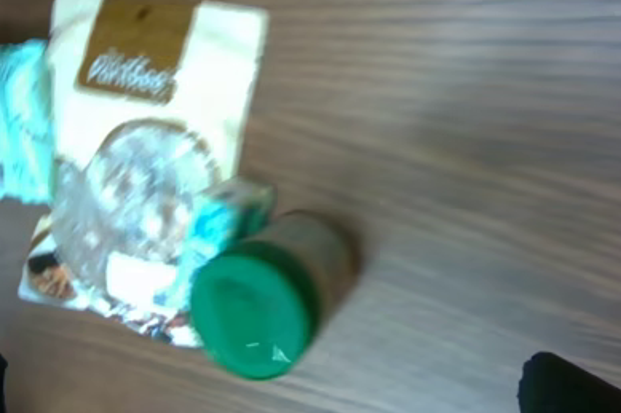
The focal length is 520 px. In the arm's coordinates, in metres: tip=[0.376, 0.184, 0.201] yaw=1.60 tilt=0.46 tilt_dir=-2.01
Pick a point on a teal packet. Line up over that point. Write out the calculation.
Teal packet: at (10, 80)
Going straight down, the gripper lands at: (432, 174)
Error right in the picture ≈ -0.288 m
Error up in the picture ≈ 0.047 m
Picture right, in the arm's axes = (cos(yaw), sin(yaw)) = (cos(1.60), sin(1.60)) = (-0.029, 1.000)
Picture up, in the arm's axes = (-sin(yaw), cos(yaw)) = (-1.000, -0.029)
Move = error right × picture right + error up × picture up = -0.288 × (-0.029, 1.000) + 0.047 × (-1.000, -0.029) = (-0.039, -0.289) m
New position = tip + move = (0.376, 0.184) + (-0.039, -0.289) = (0.337, -0.105) m
Length of the move = √((-0.039)² + (-0.289)²) = 0.292 m
Lined up to begin with (within 0.02 m)? 0.292 ≥ 0.02, so no
